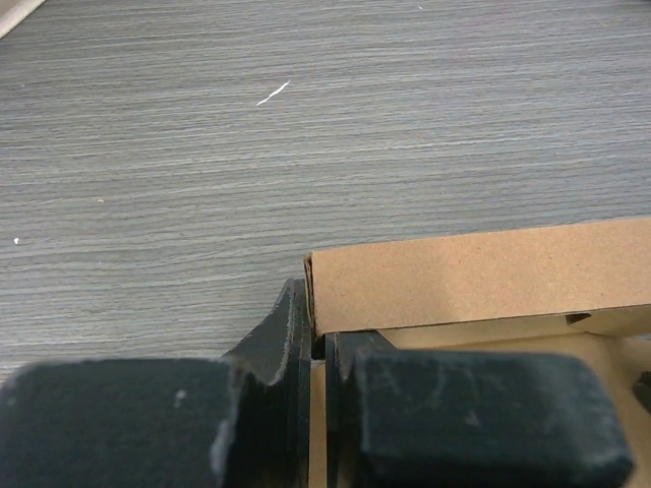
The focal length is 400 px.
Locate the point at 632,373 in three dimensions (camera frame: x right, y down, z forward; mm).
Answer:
(129, 54, 166)

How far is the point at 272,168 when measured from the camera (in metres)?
0.214

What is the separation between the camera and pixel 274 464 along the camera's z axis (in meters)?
0.057

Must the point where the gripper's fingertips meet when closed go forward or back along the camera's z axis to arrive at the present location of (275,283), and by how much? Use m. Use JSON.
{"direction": "forward", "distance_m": 0.042}

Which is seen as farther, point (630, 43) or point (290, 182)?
point (630, 43)

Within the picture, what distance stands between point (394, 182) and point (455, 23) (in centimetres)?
12.1

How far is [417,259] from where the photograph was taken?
10.3 cm

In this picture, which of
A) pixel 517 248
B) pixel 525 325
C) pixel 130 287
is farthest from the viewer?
pixel 130 287

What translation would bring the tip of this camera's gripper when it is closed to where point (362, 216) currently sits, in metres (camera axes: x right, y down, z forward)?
(0.022, -0.033, 0.053)

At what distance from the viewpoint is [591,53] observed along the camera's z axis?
23.5 cm

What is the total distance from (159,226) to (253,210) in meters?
0.049

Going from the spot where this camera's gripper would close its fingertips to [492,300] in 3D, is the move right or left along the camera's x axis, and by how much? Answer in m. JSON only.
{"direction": "right", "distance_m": 0.044}

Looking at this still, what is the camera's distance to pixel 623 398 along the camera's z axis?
0.163 metres

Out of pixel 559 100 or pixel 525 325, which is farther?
pixel 559 100

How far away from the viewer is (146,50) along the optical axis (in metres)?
0.248

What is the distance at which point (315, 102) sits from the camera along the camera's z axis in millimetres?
229

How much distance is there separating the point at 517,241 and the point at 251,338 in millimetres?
71

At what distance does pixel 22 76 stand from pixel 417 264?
277mm

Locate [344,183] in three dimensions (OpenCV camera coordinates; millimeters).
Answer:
(9, -33, 209)

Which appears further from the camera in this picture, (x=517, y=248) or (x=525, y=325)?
(x=525, y=325)

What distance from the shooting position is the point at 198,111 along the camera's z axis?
230mm

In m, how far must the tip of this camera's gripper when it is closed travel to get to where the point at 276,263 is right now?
0.051

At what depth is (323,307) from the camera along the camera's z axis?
0.099 meters

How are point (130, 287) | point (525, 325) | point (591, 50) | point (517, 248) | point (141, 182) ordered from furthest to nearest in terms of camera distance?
point (591, 50)
point (141, 182)
point (130, 287)
point (525, 325)
point (517, 248)

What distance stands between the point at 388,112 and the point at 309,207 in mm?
73

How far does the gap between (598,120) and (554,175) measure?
4.6 cm

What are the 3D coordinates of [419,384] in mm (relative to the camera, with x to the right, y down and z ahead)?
(8, 11, 33)
